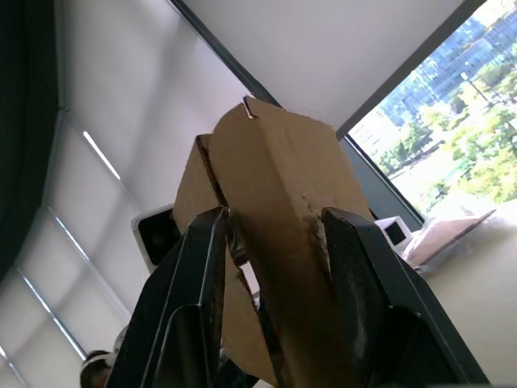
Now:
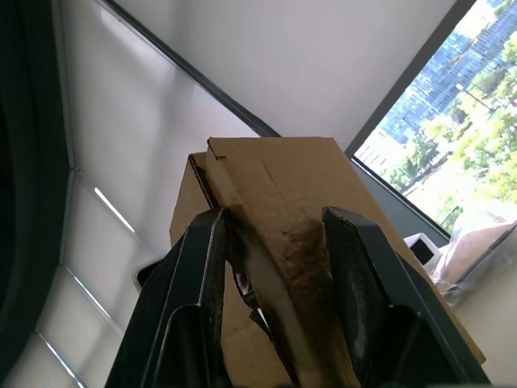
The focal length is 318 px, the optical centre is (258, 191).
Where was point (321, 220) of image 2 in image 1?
on the gripper
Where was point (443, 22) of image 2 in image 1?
[458, 10]
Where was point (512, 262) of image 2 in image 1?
[472, 252]
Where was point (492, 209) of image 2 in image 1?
[465, 204]
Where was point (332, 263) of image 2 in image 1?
on the gripper
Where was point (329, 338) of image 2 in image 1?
on the gripper
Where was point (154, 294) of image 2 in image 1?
on the gripper
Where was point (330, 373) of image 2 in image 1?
on the gripper
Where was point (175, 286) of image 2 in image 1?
on the gripper
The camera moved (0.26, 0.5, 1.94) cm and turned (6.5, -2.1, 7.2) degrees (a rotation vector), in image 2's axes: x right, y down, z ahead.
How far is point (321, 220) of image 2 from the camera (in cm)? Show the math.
Same point in image 1: it moves with the camera, so can't triangulate
Depth ≈ 10.6 cm
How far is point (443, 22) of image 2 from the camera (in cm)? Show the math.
Same point in image 1: (458, 10)
Lens distortion: small
With the camera's turn undone = (458, 10) rotated by (-6.5, 2.1, -7.2) degrees = (441, 29)
Shift in y = 29 - 22 = 7 px, too small to triangulate
Depth ≈ 72.6 cm
